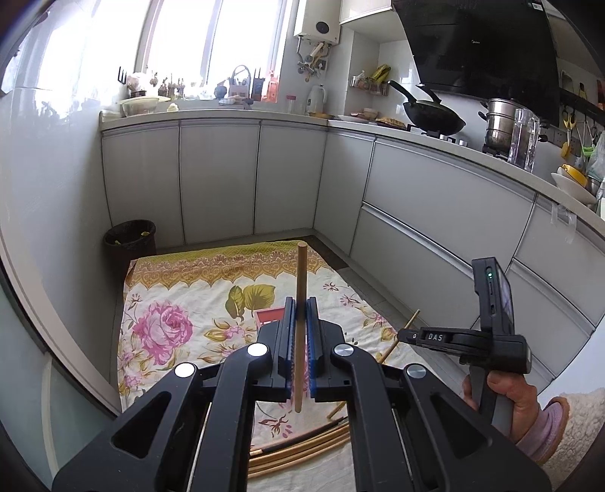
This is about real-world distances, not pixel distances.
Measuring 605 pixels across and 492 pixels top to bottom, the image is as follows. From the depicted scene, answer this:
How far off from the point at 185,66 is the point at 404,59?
1.556m

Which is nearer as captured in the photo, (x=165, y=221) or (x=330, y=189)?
(x=165, y=221)

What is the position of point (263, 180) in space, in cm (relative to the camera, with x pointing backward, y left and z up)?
(-121.3, 21.1, 36.1)

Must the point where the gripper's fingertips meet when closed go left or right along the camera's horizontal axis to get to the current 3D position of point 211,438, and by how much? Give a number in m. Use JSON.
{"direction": "left", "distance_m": 0.021}

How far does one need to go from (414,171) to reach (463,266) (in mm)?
406

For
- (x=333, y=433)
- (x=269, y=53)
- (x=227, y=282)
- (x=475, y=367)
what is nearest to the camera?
(x=475, y=367)

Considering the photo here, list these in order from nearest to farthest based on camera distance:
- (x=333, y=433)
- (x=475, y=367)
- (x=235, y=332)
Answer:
(x=475, y=367) → (x=333, y=433) → (x=235, y=332)

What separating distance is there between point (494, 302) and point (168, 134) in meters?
1.190

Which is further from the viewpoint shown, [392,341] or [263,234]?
[263,234]

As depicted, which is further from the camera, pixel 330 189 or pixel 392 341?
pixel 330 189

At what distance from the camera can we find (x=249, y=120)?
1.007 metres

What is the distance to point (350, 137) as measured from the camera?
1080 mm

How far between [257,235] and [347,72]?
4.351 feet

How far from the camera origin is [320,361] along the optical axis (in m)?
0.076

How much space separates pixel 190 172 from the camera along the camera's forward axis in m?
0.994

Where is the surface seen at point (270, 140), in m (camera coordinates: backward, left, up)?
(-1.111, 0.167, 0.555)

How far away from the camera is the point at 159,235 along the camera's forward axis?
105.4 centimetres

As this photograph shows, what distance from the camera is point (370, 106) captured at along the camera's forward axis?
1.506 m

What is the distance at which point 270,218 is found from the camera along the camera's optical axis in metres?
1.357

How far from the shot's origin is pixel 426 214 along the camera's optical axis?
0.797 metres

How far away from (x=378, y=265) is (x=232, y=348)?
82.4cm

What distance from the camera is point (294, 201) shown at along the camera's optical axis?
4.531 ft

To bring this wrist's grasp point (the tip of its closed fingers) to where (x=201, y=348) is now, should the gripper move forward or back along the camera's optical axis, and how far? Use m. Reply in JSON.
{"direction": "forward", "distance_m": 0.286}

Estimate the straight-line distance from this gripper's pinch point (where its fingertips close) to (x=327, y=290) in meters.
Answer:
0.524

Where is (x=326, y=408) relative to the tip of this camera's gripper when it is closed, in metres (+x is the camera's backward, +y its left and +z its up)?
(-0.211, -0.042, -0.250)

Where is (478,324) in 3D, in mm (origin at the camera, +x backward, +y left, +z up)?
(-629, -632, -275)

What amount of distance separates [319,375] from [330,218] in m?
1.316
